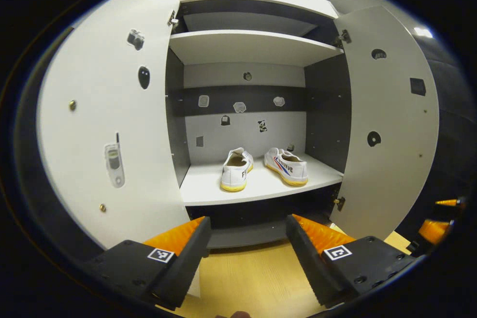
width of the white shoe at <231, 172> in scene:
0.064 m
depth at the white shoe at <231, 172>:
0.374 m
